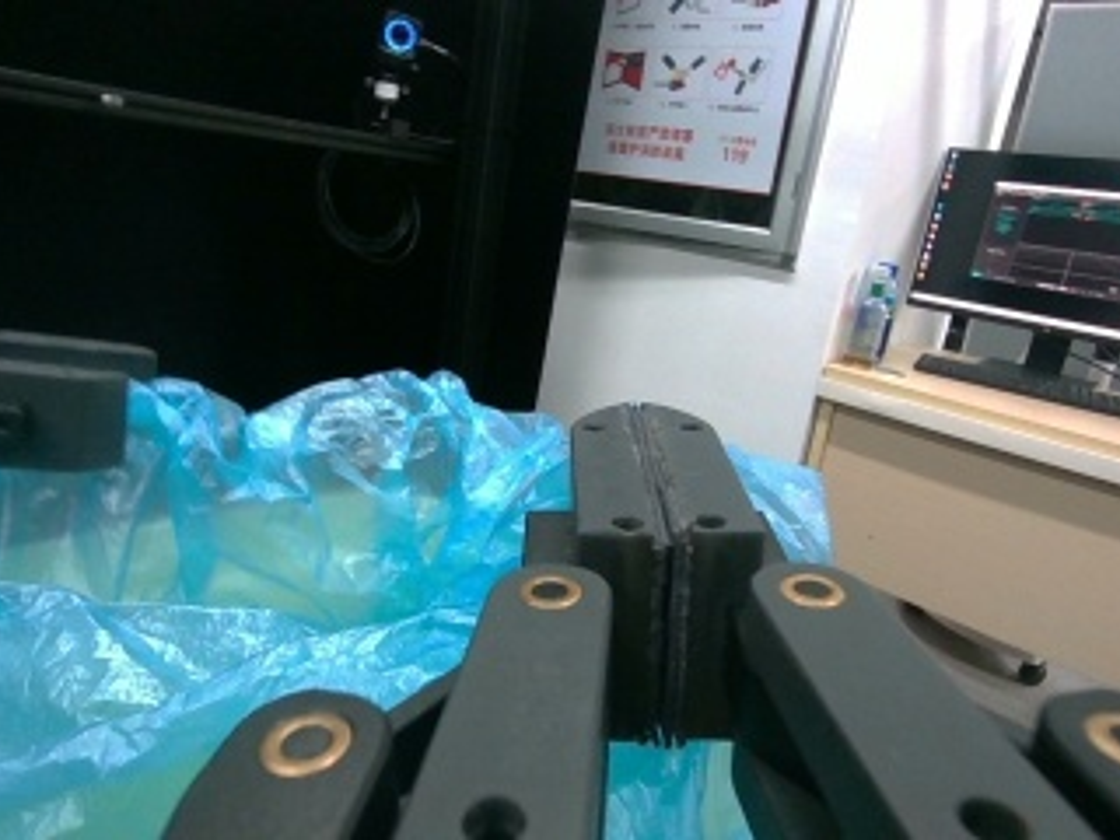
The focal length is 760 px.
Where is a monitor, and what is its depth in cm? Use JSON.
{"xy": [1107, 253], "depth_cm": 150.3}
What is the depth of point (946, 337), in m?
2.14
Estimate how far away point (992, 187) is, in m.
1.63
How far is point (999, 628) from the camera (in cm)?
138.3
